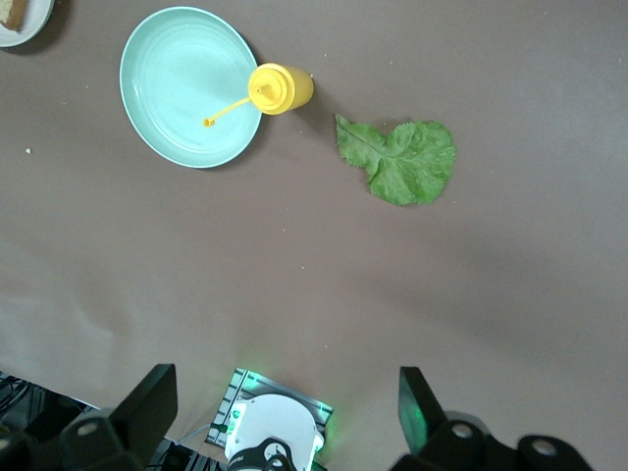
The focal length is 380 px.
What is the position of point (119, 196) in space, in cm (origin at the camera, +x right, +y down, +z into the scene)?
(-31.3, -6.4, 59.9)

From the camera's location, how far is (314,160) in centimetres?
52.9

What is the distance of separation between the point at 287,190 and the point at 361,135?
0.133 m

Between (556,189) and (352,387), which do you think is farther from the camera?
(352,387)

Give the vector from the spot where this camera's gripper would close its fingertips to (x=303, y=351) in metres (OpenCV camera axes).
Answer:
(-0.011, 0.138, 0.493)

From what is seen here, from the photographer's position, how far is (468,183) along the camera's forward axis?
508mm

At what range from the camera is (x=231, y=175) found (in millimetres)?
556

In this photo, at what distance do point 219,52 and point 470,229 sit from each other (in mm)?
412

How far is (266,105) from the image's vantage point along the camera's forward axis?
1.204 feet

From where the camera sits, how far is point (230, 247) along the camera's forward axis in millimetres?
602

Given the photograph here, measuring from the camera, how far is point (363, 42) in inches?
18.30

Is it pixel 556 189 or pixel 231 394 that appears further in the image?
pixel 231 394

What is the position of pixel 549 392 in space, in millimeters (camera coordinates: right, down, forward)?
(379, 251, 610)

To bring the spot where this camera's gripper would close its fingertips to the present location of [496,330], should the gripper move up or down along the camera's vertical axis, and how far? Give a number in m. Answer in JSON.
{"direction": "down", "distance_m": 0.084}

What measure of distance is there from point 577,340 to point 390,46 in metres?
0.506

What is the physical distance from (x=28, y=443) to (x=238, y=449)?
59.6 cm

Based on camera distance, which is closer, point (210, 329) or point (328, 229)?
point (328, 229)

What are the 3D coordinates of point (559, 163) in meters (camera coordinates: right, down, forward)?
(0.311, -0.094, 0.481)

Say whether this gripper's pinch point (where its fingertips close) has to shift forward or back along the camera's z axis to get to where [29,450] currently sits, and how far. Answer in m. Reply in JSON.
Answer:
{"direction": "back", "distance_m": 0.060}

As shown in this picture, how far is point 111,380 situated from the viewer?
2.479 ft

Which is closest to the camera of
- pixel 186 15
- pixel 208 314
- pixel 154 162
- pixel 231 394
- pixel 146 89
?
pixel 186 15

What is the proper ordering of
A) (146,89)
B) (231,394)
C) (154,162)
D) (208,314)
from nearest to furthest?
(146,89) → (154,162) → (208,314) → (231,394)

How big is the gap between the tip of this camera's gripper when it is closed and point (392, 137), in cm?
37.6

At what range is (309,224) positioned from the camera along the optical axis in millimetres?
566

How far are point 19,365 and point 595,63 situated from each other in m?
1.103

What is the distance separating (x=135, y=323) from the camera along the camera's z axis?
2.265ft

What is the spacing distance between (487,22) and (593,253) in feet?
1.106
